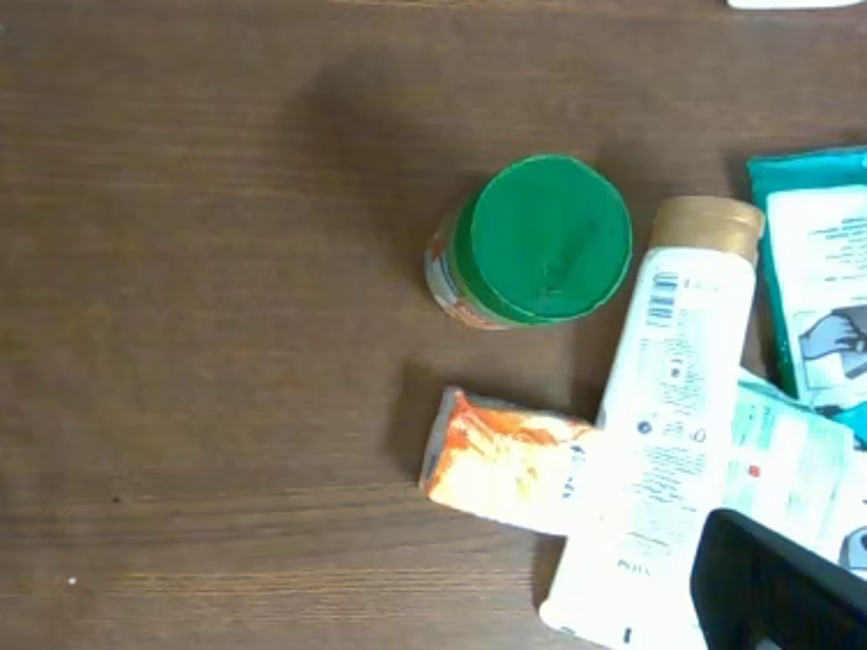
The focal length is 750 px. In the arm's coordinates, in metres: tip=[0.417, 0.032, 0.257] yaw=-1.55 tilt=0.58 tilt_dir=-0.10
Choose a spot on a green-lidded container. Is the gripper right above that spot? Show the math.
Green-lidded container: at (529, 247)
Spot straight below the gripper: (280, 429)
Offset right in the image ≈ 0.094 m
Offset up in the image ≈ 0.075 m
Image right, in the arm's axes = (cos(yaw), sin(yaw)) = (cos(-1.55), sin(-1.55)) = (0.021, -1.000)
Image up, in the arm's axes = (-sin(yaw), cos(yaw)) = (1.000, 0.021)
Move = offset right × image right + offset up × image up = 0.094 × (0.021, -1.000) + 0.075 × (1.000, 0.021) = (0.077, -0.092) m
Goal = tip + move = (0.417, 0.032) + (0.077, -0.092) = (0.494, -0.060) m
Length of the move = √(0.077² + (-0.092)²) = 0.120 m
Lined up (within 0.02 m)? 0.120 ≥ 0.02, so no
